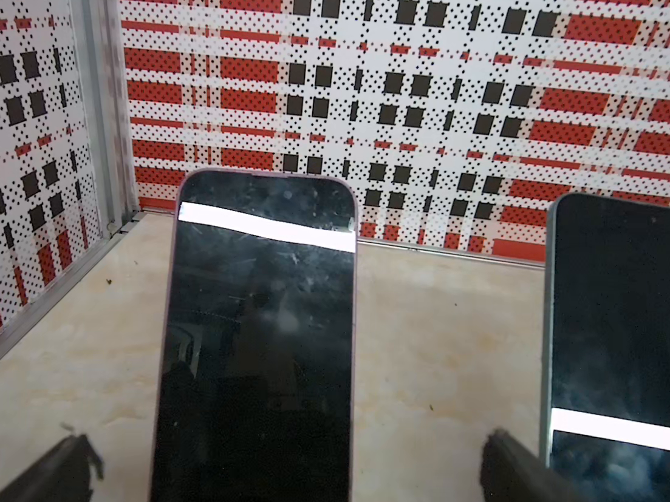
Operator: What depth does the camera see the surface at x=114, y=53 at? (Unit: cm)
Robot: roughly 43.4cm
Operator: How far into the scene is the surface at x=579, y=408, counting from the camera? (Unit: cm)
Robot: roughly 18.6cm
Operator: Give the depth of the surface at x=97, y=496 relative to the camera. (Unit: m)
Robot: roughly 0.218m
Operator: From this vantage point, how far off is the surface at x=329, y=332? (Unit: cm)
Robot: roughly 15.8cm
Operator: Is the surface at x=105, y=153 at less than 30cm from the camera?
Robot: no
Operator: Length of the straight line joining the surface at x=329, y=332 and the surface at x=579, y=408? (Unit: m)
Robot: roughly 0.109m
